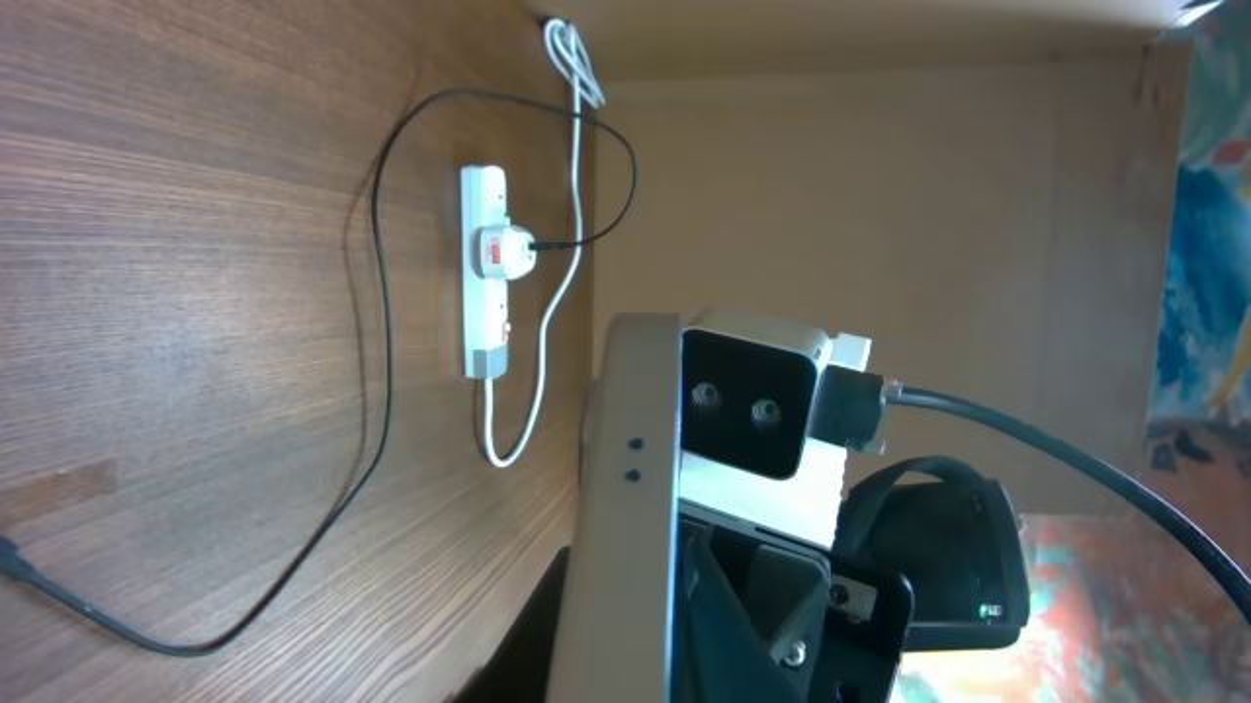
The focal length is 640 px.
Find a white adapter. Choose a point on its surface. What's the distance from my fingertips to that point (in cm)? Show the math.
Where the fingertips would meet: pixel (620, 577), depth ≈ 9.5 cm
White adapter: pixel (497, 254), depth ≈ 56.5 cm
Ahead = object depth − fingertip depth = 56.5 − 9.5 = 47.0 cm
Right of the fingertips ≈ -11.4 cm
Down from the fingertips ≈ -12.2 cm
Straight-line distance = √(ahead² + right² + down²) = √(47.0² + (-11.4)² + (-12.2)²) = 49.9 cm
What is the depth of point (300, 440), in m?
0.402
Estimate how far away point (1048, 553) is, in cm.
235.4
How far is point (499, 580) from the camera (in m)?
0.721
